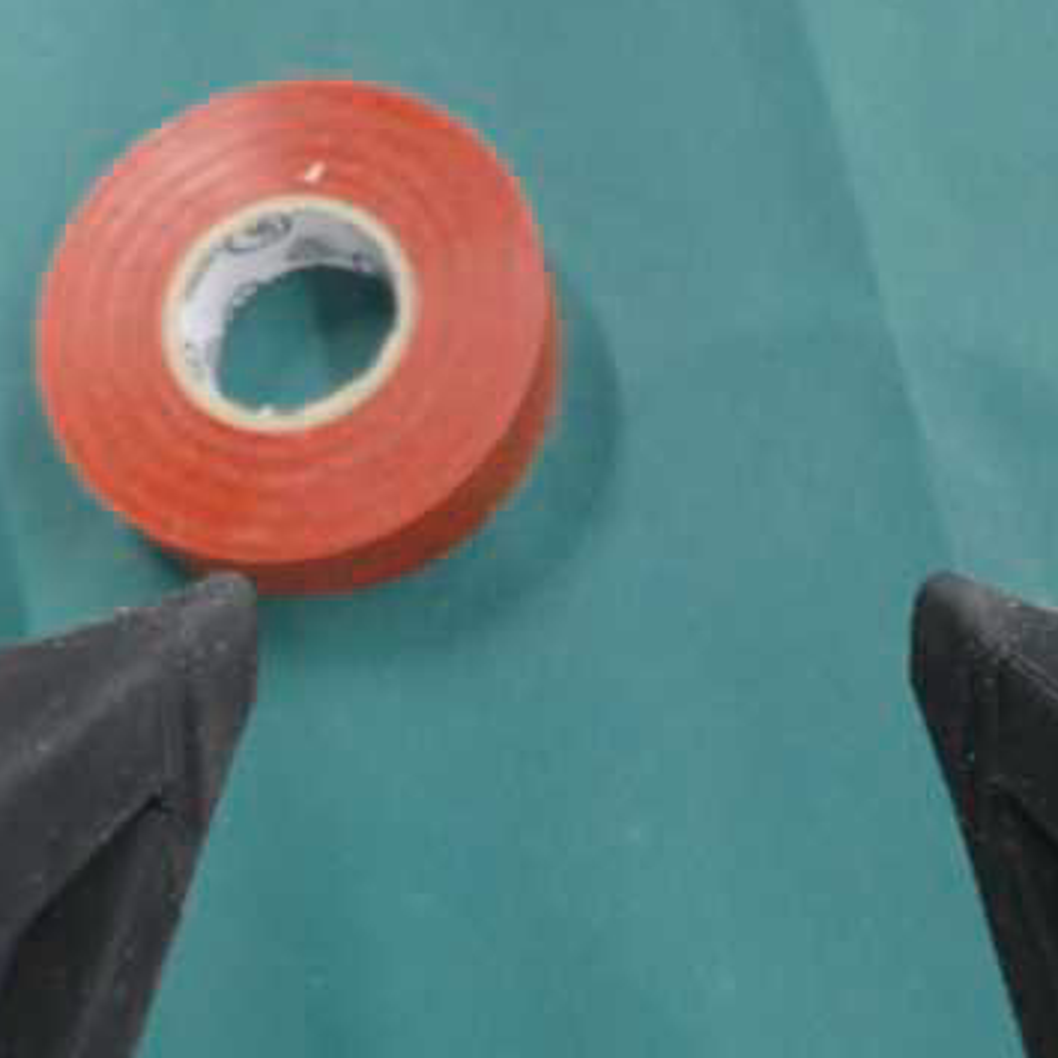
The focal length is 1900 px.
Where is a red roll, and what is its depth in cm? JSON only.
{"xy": [348, 491], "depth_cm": 26.0}
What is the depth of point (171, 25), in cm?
31.0
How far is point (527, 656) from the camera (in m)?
0.270
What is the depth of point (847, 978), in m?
0.250
